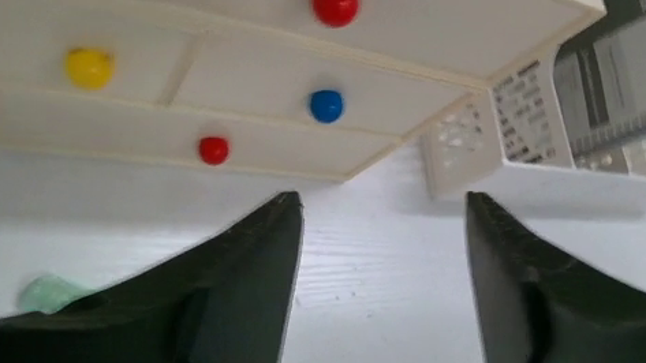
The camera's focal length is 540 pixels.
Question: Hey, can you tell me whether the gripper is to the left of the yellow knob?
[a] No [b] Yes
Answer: [a]

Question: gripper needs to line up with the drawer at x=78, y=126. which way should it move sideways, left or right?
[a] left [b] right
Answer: [a]

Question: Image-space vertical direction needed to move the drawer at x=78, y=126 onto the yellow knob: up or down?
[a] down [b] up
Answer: [b]

